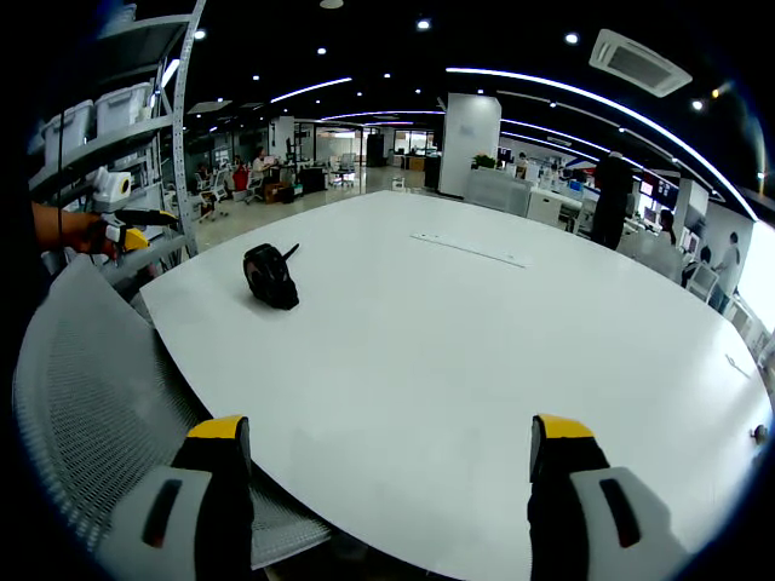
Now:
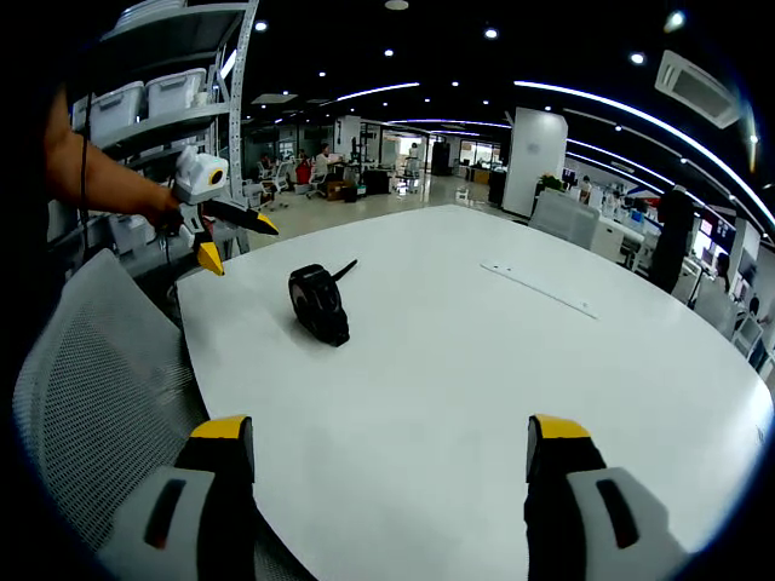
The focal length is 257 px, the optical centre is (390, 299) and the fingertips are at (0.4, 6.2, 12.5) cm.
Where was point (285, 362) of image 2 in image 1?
[244, 333]
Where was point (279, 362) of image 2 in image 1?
[239, 334]
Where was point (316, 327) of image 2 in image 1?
[270, 295]
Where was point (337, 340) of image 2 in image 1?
[289, 303]
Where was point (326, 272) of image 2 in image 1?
[274, 249]
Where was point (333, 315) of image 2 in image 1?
[283, 282]
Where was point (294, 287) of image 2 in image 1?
[249, 264]
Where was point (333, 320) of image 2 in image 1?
[284, 286]
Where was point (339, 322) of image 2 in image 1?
[289, 288]
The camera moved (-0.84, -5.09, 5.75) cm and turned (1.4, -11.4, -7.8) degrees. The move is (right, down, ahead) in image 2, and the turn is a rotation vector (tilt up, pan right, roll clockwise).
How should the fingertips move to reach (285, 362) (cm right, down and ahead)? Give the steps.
Match in image 1: (244, 333)
Lens distortion: too large to triangulate
Depth by eye ≈ 29.0 cm
Right of the camera ≈ -13.0 cm
Down from the camera ≈ 7.8 cm
Offset = (right, down, depth) − fingertips = (-13.0, 7.8, 29.0) − (0.4, 6.2, 12.5) = (-13.4, 1.6, 16.5) cm
Between the fingers? no
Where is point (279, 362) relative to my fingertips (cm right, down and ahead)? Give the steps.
Match in image 1: (239, 334)
Lens distortion: too large to triangulate
Depth by eye ≈ 29.0 cm
Right of the camera ≈ -13.8 cm
Down from the camera ≈ 7.9 cm
Offset = (right, down, depth) − fingertips = (-13.8, 7.9, 29.0) − (0.4, 6.2, 12.5) = (-14.2, 1.7, 16.5) cm
Between the fingers? no
